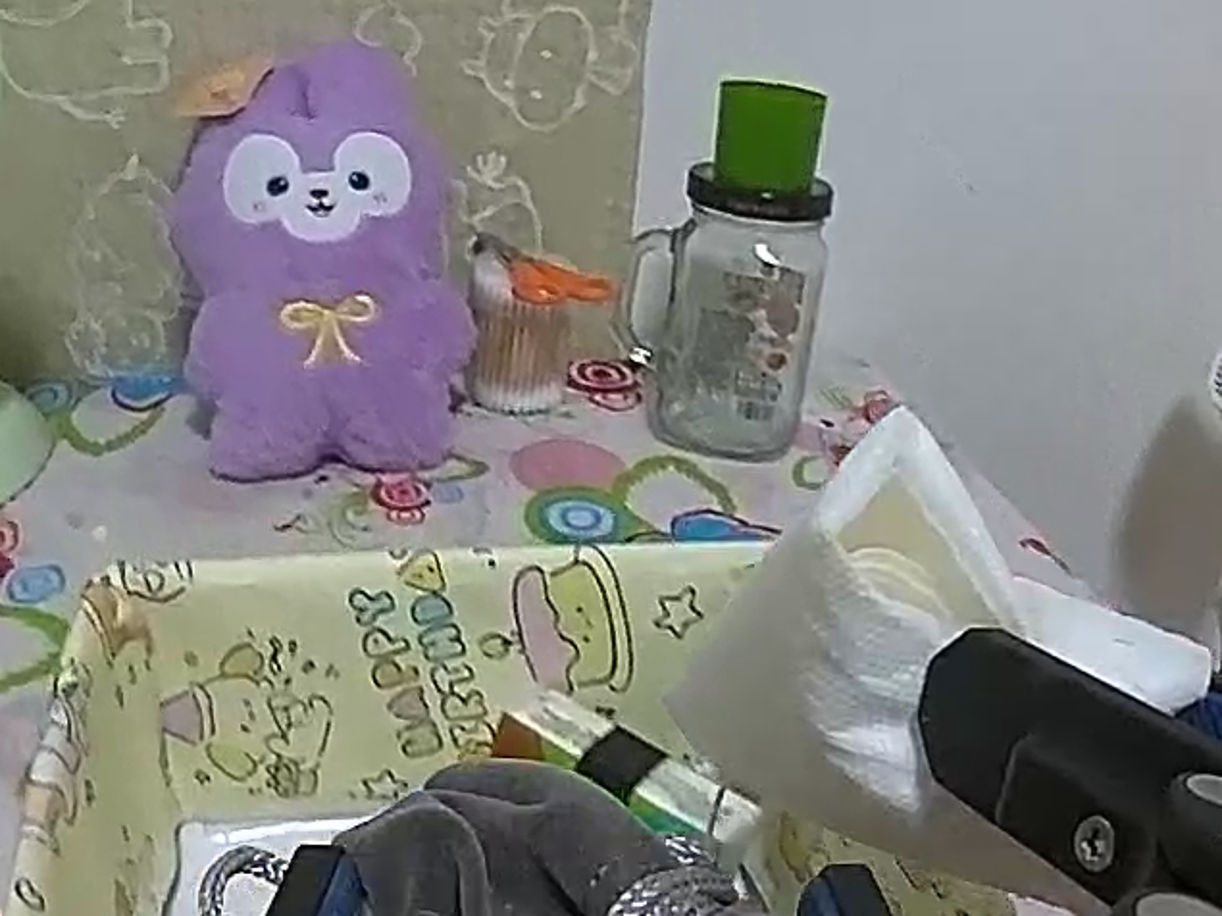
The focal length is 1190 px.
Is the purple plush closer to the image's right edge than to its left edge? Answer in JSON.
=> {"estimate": "no"}
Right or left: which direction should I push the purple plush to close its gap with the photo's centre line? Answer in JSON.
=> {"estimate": "right"}
